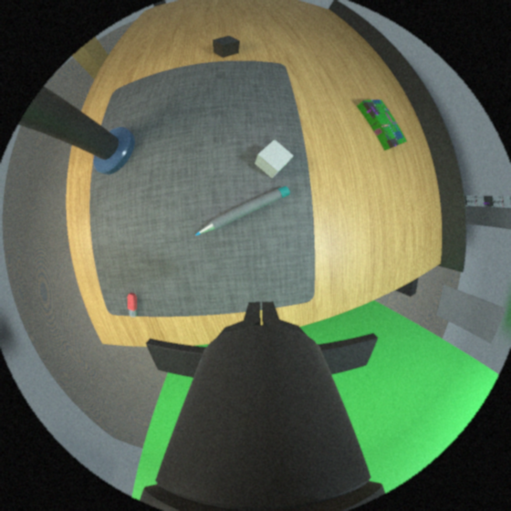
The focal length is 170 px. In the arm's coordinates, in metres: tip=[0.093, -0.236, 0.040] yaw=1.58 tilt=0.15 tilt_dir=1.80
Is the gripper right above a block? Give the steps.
Block: at (273, 158)
Spot straight below the gripper: (246, 271)
Offset right in the picture ≈ 0.037 m
Offset up in the picture ≈ 0.157 m
Picture right, in the arm's axes = (cos(yaw), sin(yaw)) = (cos(1.58), sin(1.58)) = (-0.009, 1.000)
Picture up, in the arm's axes = (-sin(yaw), cos(yaw)) = (-1.000, -0.009)
Move = offset right × picture right + offset up × picture up = 0.037 × (-0.009, 1.000) + 0.157 × (-1.000, -0.009) = (-0.157, 0.036) m
Target = tip + move = (0.093, -0.236) + (-0.157, 0.036) = (-0.064, -0.200) m
Length of the move = √((-0.157)² + 0.036²) = 0.161 m
Lined up (within 0.02 m)? 0.161 ≥ 0.02, so no
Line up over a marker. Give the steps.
Marker: at (245, 209)
Spot straight below the gripper: (246, 271)
Offset right in the picture ≈ 0.001 m
Offset up in the picture ≈ 0.089 m
Picture right, in the arm's axes = (cos(yaw), sin(yaw)) = (cos(1.58), sin(1.58)) = (-0.009, 1.000)
Picture up, in the arm's axes = (-sin(yaw), cos(yaw)) = (-1.000, -0.009)
Move = offset right × picture right + offset up × picture up = 0.001 × (-0.009, 1.000) + 0.089 × (-1.000, -0.009) = (-0.089, 0.000) m
Target = tip + move = (0.093, -0.236) + (-0.089, 0.000) = (0.004, -0.236) m
Length of the move = √((-0.089)² + 0.000²) = 0.089 m
Lined up already (within 0.02 m)? 0.089 ≥ 0.02, so no
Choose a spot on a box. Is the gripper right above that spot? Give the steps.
Box: at (381, 123)
Spot straight below the gripper: (246, 271)
Offset right in the picture ≈ 0.292 m
Offset up in the picture ≈ 0.299 m
Picture right, in the arm's axes = (cos(yaw), sin(yaw)) = (cos(1.58), sin(1.58)) = (-0.009, 1.000)
Picture up, in the arm's axes = (-sin(yaw), cos(yaw)) = (-1.000, -0.009)
Move = offset right × picture right + offset up × picture up = 0.292 × (-0.009, 1.000) + 0.299 × (-1.000, -0.009) = (-0.302, 0.289) m
Target = tip + move = (0.093, -0.236) + (-0.302, 0.289) = (-0.209, 0.053) m
Length of the move = √((-0.302)² + 0.289²) = 0.418 m
Lined up (within 0.02 m)? 0.418 ≥ 0.02, so no
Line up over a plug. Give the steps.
Plug: at (132, 304)
Spot straight below the gripper: (246, 271)
Offset right in the picture ≈ -0.197 m
Offset up in the picture ≈ -0.047 m
Picture right, in the arm's axes = (cos(yaw), sin(yaw)) = (cos(1.58), sin(1.58)) = (-0.009, 1.000)
Picture up, in the arm's axes = (-sin(yaw), cos(yaw)) = (-1.000, -0.009)
Move = offset right × picture right + offset up × picture up = -0.197 × (-0.009, 1.000) + (-0.047) × (-1.000, -0.009) = (0.049, -0.197) m
Target = tip + move = (0.093, -0.236) + (0.049, -0.197) = (0.142, -0.433) m
Length of the move = √(0.049² + (-0.197)²) = 0.203 m
Lined up already (within 0.02 m)? 0.203 ≥ 0.02, so no
